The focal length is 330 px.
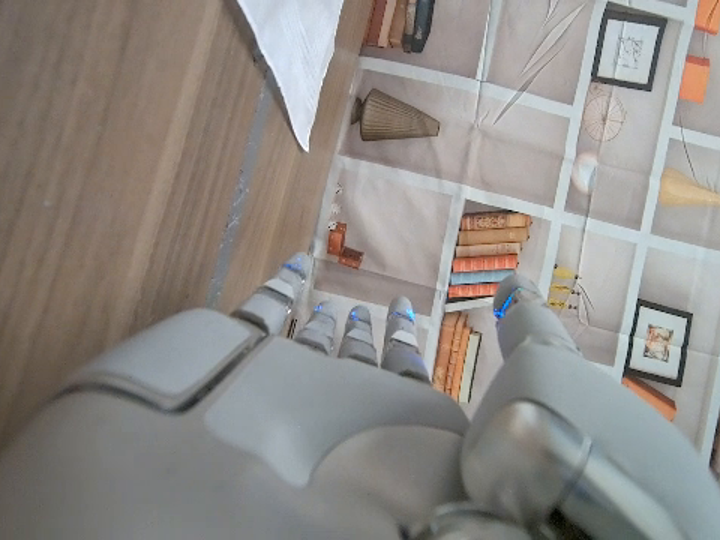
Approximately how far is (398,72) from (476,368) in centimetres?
43.0

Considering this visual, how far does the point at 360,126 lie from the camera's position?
50.6 cm

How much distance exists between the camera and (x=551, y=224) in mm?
497

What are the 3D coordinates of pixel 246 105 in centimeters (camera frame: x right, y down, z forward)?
(-6.8, -9.1, 20.4)

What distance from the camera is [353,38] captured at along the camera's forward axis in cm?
44.2

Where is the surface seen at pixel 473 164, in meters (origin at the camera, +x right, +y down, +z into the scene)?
(0.172, -0.147, 0.501)

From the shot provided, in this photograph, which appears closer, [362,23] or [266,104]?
[266,104]

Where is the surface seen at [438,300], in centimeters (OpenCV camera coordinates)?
(12.0, 4.3, 49.6)

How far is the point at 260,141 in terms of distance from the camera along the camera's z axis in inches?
9.36

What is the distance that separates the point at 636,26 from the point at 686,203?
258mm

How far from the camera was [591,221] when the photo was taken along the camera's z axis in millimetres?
496

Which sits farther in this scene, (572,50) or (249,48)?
(572,50)

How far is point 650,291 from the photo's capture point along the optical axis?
495 mm

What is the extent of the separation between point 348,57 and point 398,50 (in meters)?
0.113

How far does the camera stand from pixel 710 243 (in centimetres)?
49.6

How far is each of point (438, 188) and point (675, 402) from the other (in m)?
0.473

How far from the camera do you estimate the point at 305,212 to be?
0.413 meters

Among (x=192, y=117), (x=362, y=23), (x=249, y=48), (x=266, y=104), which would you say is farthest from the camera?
(x=362, y=23)

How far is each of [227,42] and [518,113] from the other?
467 mm

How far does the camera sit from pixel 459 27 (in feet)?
1.668

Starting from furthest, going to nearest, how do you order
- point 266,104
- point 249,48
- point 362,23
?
point 362,23 > point 266,104 > point 249,48

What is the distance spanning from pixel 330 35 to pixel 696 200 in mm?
579
